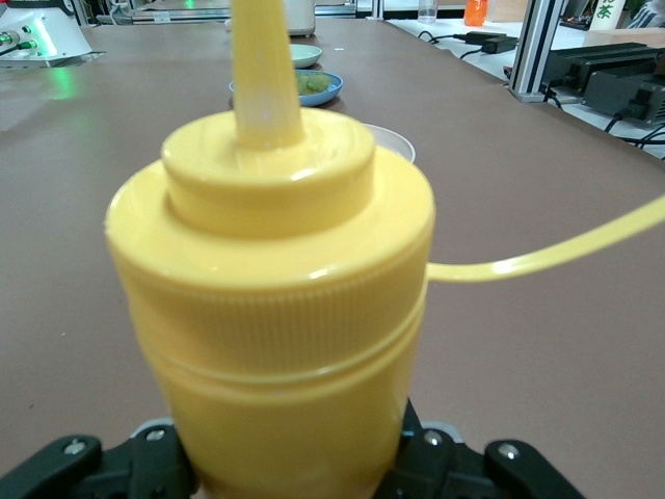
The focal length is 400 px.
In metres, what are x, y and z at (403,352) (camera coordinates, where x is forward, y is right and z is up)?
(0.086, 0.015, -0.022)

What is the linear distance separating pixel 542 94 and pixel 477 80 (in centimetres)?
12.6

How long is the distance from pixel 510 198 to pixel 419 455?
1.156ft

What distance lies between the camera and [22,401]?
22.5 cm

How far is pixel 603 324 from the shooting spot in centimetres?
26.2

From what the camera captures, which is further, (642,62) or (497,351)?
(642,62)

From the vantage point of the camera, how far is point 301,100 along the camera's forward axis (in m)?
0.64

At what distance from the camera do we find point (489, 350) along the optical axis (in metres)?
0.25

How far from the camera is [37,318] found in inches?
10.90

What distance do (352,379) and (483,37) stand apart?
134.5cm

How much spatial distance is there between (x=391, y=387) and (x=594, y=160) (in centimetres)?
50.3

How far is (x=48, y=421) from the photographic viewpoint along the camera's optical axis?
214 millimetres

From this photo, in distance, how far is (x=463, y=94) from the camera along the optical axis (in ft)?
2.32

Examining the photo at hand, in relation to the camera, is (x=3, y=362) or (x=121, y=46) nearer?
(x=3, y=362)

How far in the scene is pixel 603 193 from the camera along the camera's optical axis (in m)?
0.41

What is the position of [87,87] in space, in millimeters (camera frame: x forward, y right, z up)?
(786, -488, 322)

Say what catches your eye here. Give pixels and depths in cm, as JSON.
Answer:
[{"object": "thin yellow tether", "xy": [552, 256], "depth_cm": 31.1}]
